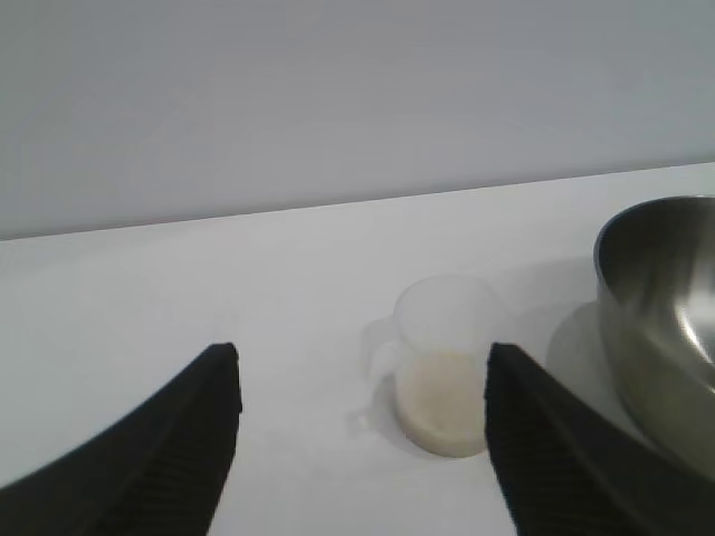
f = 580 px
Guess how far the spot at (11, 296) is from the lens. 418 mm
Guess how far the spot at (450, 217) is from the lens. 533 mm
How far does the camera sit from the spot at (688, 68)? 563 mm
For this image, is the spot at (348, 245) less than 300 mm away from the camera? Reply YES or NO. NO
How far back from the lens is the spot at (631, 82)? 557 mm
